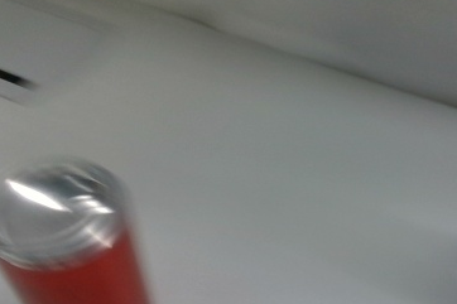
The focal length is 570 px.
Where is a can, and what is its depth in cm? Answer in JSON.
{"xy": [52, 210], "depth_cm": 24.6}
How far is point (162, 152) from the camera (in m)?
0.443
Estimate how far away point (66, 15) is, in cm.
53.7
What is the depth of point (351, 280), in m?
0.386
